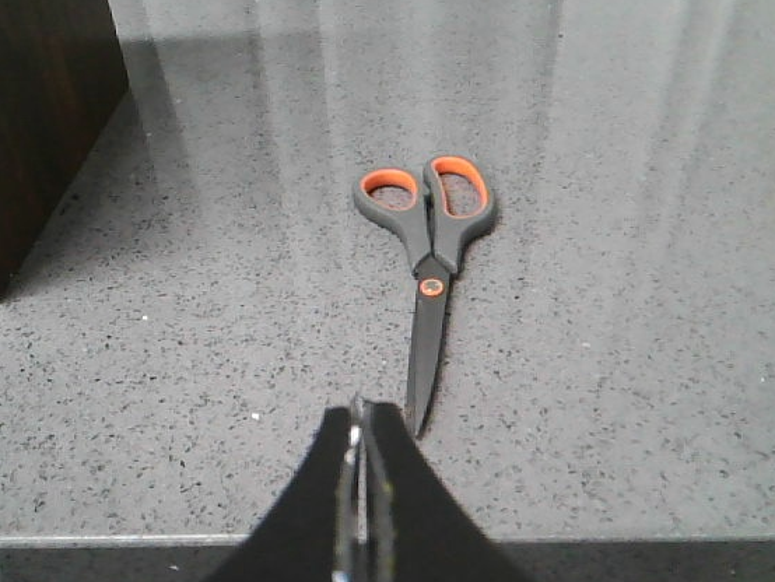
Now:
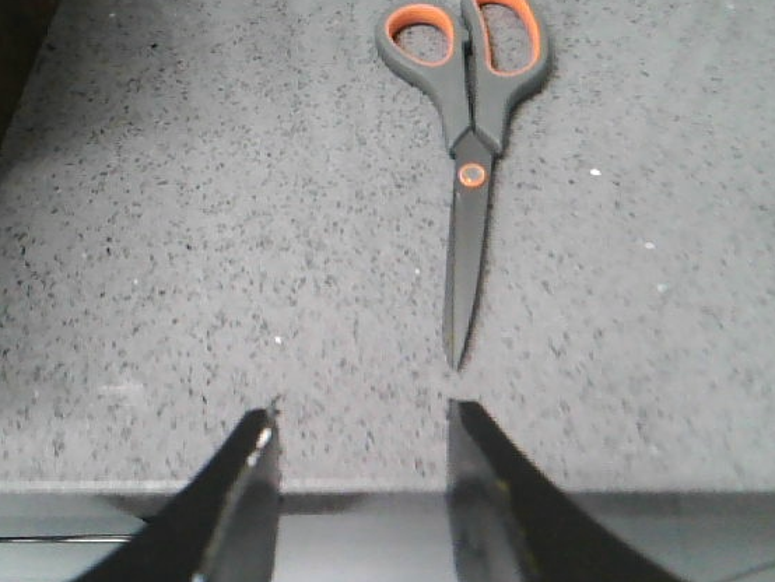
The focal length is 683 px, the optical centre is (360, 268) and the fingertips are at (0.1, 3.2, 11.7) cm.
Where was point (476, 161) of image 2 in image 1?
[435, 276]
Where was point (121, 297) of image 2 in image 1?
[114, 381]
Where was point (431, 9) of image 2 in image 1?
[398, 172]
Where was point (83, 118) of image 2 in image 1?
[97, 247]
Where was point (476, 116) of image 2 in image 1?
[435, 246]
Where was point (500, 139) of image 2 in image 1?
[455, 262]
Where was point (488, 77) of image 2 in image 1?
[445, 219]
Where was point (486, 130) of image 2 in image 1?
[443, 255]
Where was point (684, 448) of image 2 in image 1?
[626, 502]
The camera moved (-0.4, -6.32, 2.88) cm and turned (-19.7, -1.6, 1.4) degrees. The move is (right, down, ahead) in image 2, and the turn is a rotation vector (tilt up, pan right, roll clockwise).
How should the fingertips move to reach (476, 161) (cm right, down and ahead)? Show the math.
Same point in image 1: (435, 276)
Lens distortion: small
Corrected for the turn = (435, 276) rotated by (19.7, 1.6, -1.4) degrees = (457, 30)
Shift in y = 30 - 161 = -131 px
Pixels from centre = 30 - 268 = -238 px
Depth = (focal length * move down - pixels from centre * move ahead) / shift = (683 * (-6.32) - (-238) * 2.88) / (-131) = (-4316.56 - (-685.44)) / (-131) = -3631.12 / (-131) = 27.7 cm
Right of the camera = (x - centre x) * depth / focal length = (476 - 360) * 27.7 / 683 = 4.7 cm
Down from the camera = (y - centre y) * depth / focal length = (161 - 268) * 27.7 / 683 = -4.3 cm
Offset = (right, down, depth) - fingertips = (4.7, -4.3, 27.7) - (0.1, 3.2, 11.7) = (4.6, -7.5, 16.0) cm
If I closed now, would that point be between the fingertips? no
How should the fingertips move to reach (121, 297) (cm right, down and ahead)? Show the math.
Same point in image 1: (114, 381)
Lens distortion: small
Corrected for the turn = (114, 381) rotated by (19.7, 1.6, -1.4) degrees = (135, 150)
Shift in y = 150 - 297 = -147 px
Pixels from centre = 150 - 268 = -118 px
Depth = (focal length * move down - pixels from centre * move ahead) / shift = (683 * (-6.32) - (-118) * 2.88) / (-147) = (-4316.56 - (-339.84)) / (-147) = -3976.72 / (-147) = 27.1 cm
Right of the camera = (x - centre x) * depth / focal length = (121 - 360) * 27.1 / 683 = -9.5 cm
Down from the camera = (y - centre y) * depth / focal length = (297 - 268) * 27.1 / 683 = 1.2 cm
Offset = (right, down, depth) - fingertips = (-9.5, 1.2, 27.1) - (0.1, 3.2, 11.7) = (-9.6, -2.0, 15.4) cm
If I closed now, would that point be between the fingertips? no
